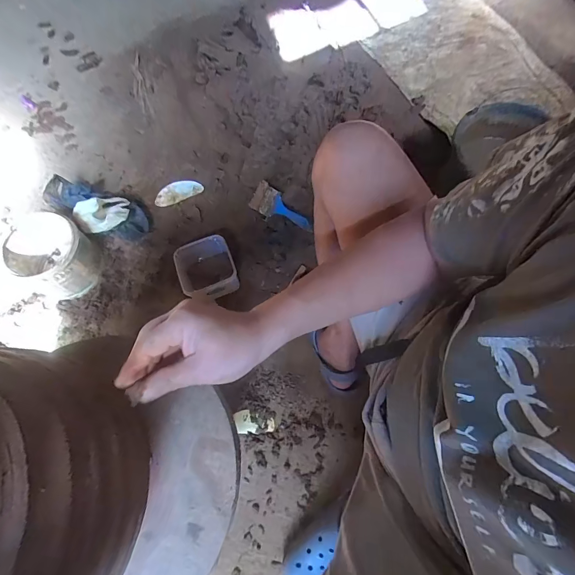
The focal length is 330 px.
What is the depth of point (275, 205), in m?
0.854
